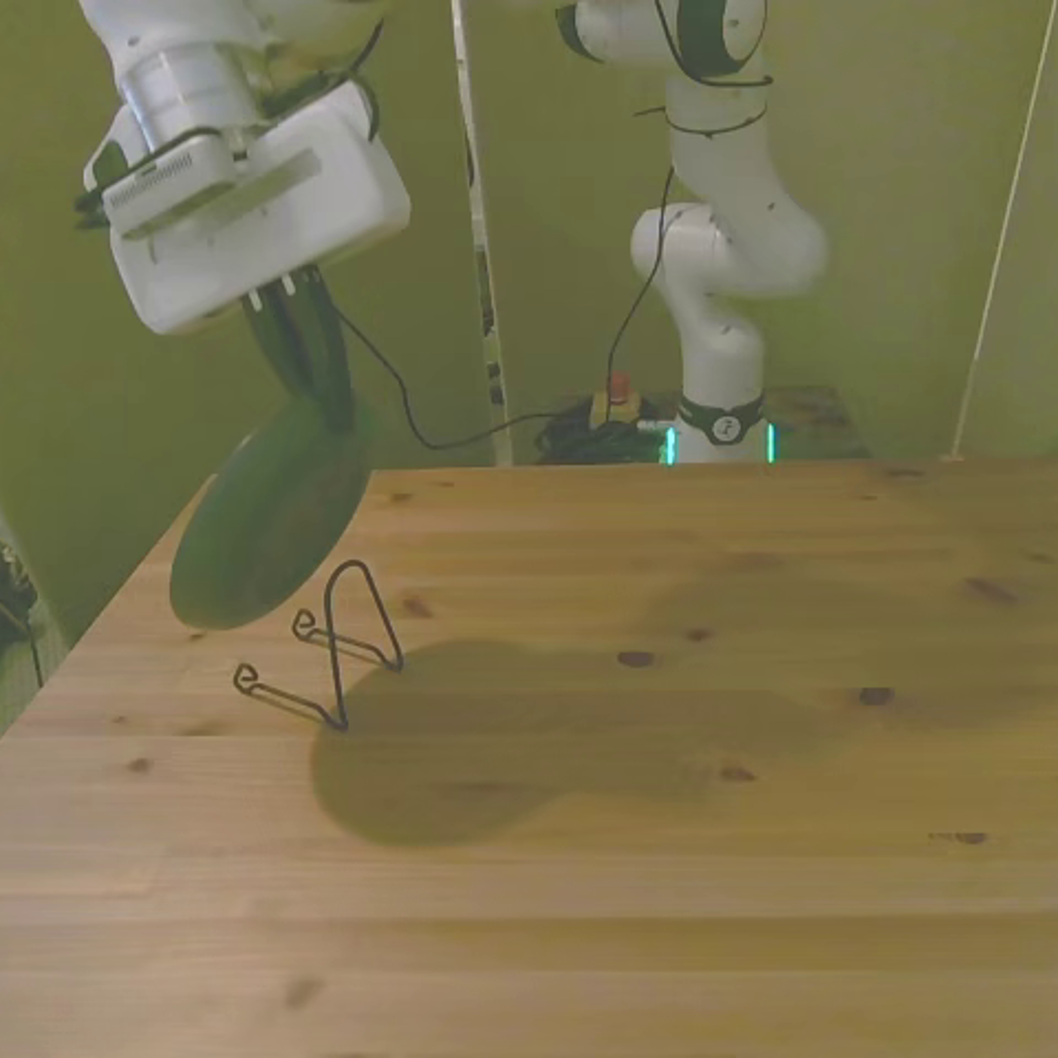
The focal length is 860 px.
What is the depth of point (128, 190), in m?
0.520
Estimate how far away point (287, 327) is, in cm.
53.1
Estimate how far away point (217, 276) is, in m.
0.528
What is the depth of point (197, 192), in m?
0.516
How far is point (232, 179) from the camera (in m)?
0.506
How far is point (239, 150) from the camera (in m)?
0.499
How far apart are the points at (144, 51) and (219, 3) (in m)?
0.054
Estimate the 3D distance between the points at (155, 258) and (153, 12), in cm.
13.7
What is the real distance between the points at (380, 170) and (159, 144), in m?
0.125
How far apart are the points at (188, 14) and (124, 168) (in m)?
0.095
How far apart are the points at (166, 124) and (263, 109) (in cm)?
5.4
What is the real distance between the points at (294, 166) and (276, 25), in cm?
10.5
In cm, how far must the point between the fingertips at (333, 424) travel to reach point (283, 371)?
4.4
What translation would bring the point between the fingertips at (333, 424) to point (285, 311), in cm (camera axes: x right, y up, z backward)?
-2.2, 6.6, 2.6
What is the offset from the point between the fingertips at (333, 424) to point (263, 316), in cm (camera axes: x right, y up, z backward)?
-3.8, 6.5, 2.1
